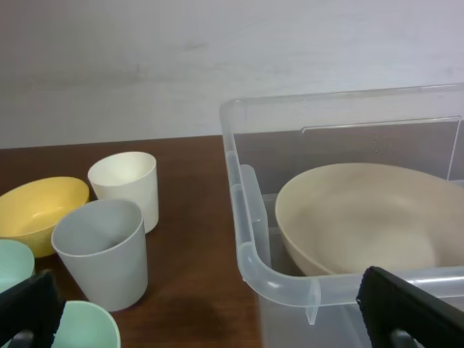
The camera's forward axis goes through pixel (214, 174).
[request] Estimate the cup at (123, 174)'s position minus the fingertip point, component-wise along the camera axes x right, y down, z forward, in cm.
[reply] (-10.8, -3.4, 28.2)
